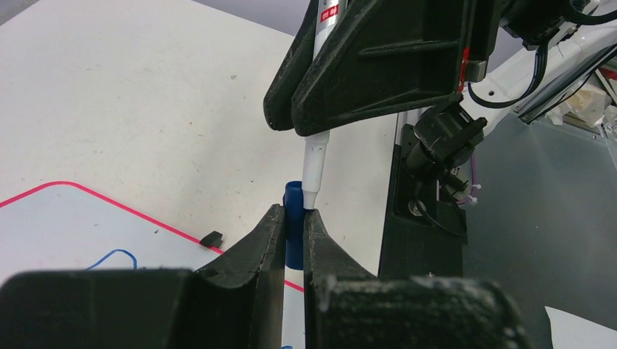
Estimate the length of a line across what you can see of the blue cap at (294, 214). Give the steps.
Physical span ≈ 3.9 cm
Opposite edges: (293, 181), (296, 269)
Span in pixels = √((296 − 293)² + (269 − 181)²) = 88 px
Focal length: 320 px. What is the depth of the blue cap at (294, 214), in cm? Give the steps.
Distance from the camera = focal length × physical span / span in pixels = 320 × 3.9 / 88 = 14.2 cm
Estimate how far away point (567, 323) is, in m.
0.455
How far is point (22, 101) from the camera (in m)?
0.460
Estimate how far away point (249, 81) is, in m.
0.578
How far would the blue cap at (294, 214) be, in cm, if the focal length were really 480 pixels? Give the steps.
Distance from the camera = focal length × physical span / span in pixels = 480 × 3.9 / 88 = 21.3 cm
